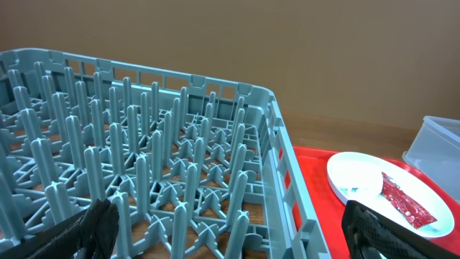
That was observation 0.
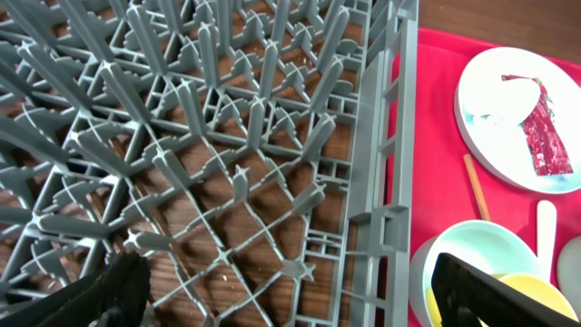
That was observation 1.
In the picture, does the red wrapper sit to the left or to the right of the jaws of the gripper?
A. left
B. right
B. right
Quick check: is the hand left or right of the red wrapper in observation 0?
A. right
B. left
B. left
